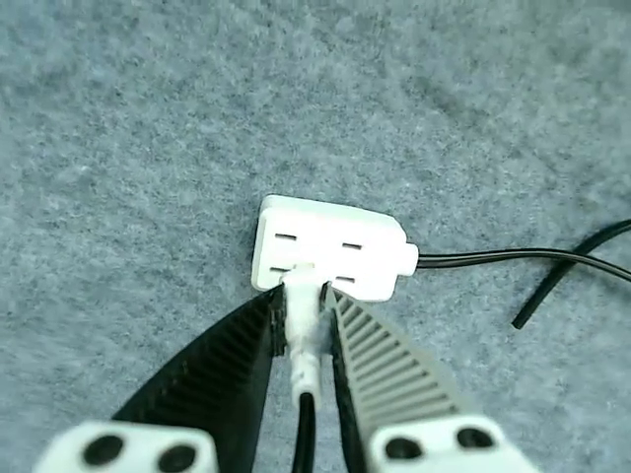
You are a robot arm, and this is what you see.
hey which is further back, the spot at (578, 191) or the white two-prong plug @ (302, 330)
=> spot at (578, 191)
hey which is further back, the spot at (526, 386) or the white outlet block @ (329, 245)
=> spot at (526, 386)
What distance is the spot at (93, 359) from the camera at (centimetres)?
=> 17.2
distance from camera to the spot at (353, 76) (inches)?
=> 5.6
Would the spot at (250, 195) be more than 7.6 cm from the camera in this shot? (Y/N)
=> Y
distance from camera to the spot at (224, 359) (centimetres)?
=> 10.0
